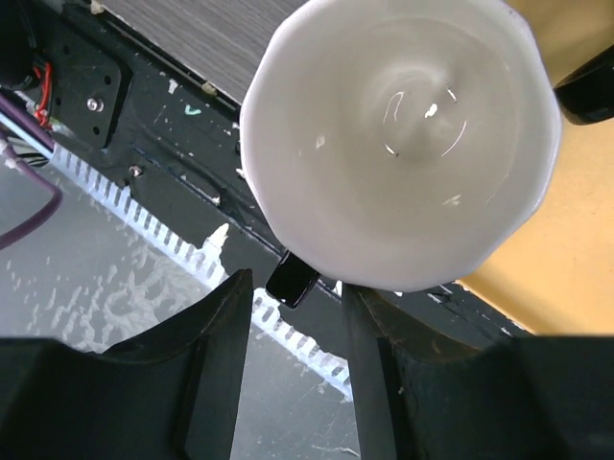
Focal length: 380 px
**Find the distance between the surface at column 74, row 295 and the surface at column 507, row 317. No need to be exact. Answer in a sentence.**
The surface at column 507, row 317 lies at a distance from the surface at column 74, row 295 of about 38 centimetres.

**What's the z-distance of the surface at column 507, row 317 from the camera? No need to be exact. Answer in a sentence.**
Looking through the camera, the surface at column 507, row 317 is about 22 centimetres away.

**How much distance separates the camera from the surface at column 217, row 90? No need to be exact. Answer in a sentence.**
The estimated depth of the surface at column 217, row 90 from the camera is 24 centimetres.

